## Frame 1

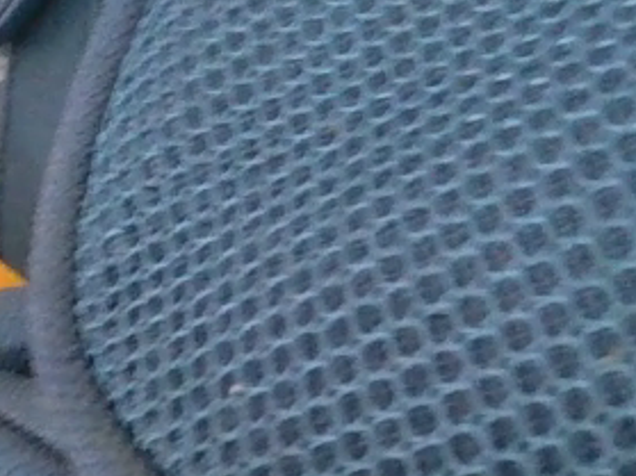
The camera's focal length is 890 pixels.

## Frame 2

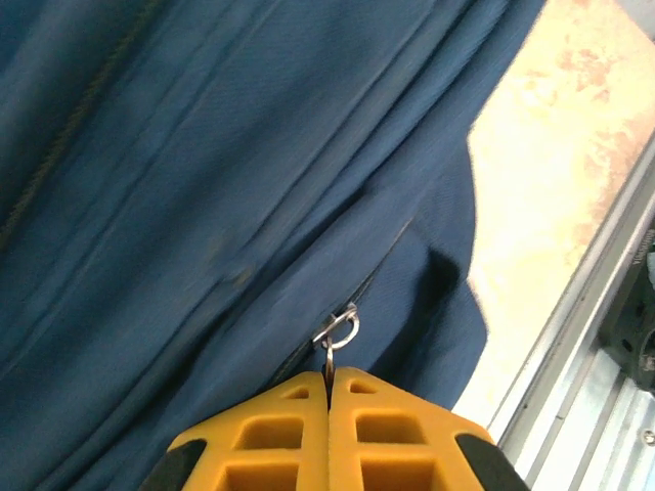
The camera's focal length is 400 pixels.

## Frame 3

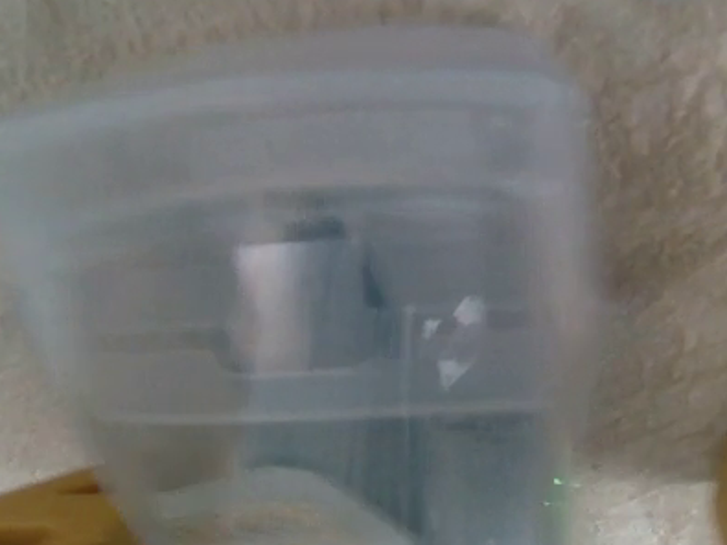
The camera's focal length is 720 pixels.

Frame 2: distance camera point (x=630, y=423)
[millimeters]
282

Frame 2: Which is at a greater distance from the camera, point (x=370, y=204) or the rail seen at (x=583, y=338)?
rail seen at (x=583, y=338)

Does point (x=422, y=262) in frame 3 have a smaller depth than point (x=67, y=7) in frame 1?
Yes

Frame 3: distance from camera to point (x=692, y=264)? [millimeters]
64

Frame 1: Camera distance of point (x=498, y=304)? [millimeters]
70

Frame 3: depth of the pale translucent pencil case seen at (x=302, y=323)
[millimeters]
65

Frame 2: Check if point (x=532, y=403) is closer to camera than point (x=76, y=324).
No

